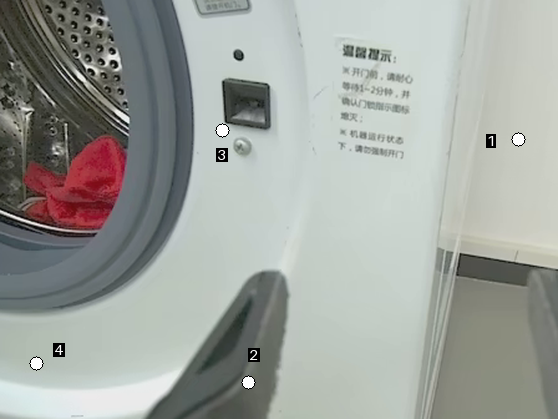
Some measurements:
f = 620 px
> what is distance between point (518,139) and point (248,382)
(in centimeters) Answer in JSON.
{"estimate_cm": 83.7}
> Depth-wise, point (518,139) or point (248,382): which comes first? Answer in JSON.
{"estimate": "point (248,382)"}
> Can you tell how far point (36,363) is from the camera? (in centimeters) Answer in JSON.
{"estimate_cm": 46.6}
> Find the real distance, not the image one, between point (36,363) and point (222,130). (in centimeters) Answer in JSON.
{"estimate_cm": 25.4}
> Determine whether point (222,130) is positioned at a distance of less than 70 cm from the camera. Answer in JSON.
{"estimate": true}
